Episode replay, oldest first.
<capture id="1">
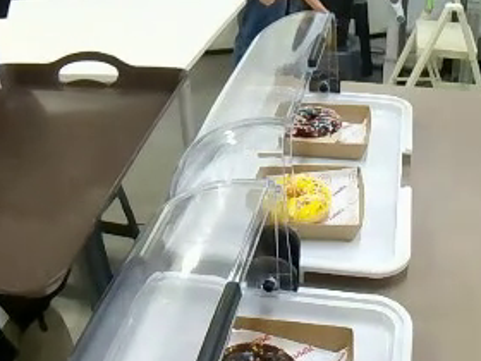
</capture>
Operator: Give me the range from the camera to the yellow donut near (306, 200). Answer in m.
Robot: 0.782
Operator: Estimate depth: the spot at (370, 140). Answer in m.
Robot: 0.950
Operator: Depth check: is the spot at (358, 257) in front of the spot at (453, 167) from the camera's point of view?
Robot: Yes.
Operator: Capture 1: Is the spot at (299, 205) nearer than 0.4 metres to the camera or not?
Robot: No.
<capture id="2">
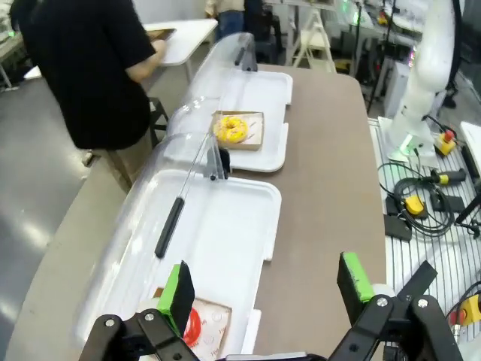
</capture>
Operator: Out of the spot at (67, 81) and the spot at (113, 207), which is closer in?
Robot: spot at (67, 81)
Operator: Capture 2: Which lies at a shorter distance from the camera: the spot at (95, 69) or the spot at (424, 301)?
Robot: spot at (424, 301)
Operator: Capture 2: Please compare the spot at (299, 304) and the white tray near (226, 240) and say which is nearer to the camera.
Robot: spot at (299, 304)
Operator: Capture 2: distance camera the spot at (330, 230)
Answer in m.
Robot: 0.556
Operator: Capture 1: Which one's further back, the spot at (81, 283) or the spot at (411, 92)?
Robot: spot at (81, 283)
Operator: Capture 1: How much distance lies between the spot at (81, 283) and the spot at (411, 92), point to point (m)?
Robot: 1.260
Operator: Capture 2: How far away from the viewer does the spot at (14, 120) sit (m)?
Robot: 2.524
